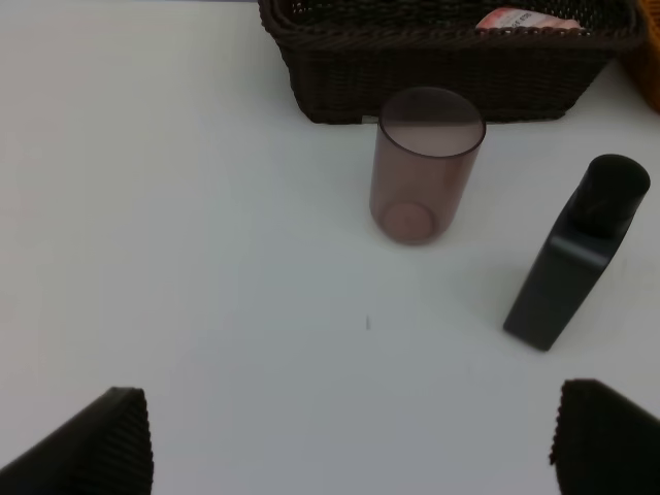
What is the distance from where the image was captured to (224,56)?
0.577 metres

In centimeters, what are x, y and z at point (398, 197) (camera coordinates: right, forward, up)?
(4.2, 41.9, 3.5)

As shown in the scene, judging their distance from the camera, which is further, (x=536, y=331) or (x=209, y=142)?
(x=209, y=142)

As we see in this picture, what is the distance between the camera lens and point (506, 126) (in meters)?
0.543

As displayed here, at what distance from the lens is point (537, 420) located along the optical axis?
1.268ft

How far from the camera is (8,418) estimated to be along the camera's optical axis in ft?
1.194

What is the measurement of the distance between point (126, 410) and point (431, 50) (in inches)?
15.71

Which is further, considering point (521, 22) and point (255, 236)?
point (521, 22)

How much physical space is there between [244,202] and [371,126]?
0.442 ft

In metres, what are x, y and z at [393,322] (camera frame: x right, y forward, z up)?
(0.039, 0.422, -0.049)

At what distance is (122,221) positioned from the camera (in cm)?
45.6

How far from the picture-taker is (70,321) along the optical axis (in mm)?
405

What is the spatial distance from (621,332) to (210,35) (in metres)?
0.437

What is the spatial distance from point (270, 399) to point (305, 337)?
4.8cm

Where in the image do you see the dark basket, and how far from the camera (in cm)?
(444, 73), 47.5 cm

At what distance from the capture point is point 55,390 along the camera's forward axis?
377 millimetres

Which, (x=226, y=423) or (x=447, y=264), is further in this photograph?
(x=447, y=264)

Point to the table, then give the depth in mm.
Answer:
(155, 206), 467 mm

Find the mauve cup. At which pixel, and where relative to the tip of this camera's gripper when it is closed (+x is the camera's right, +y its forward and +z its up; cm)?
(425, 164), offset (5.2, 25.9, 8.3)

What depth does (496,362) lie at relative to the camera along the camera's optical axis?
1.340 ft
